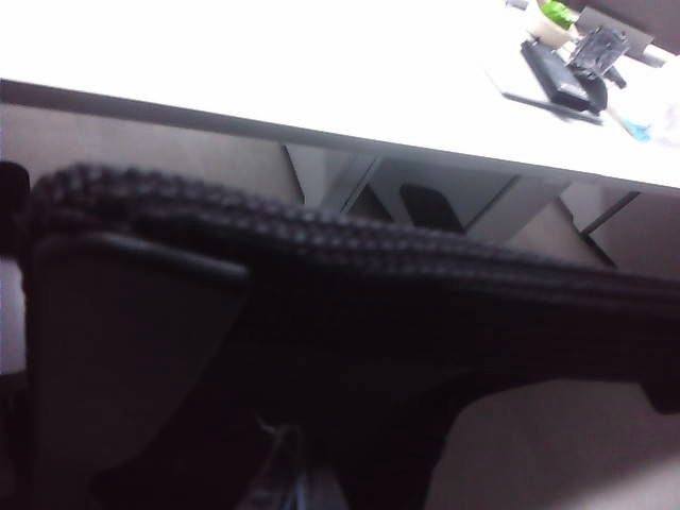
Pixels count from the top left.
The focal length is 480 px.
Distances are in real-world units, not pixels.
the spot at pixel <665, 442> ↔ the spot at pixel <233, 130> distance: 1.98 m.
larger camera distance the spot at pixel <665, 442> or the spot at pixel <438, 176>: The spot at pixel <665, 442>.
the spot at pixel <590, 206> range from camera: 2.27 m.
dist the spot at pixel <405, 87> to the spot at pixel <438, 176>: 0.84 m.
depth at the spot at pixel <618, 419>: 1.72 m.
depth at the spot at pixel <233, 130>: 0.47 m.
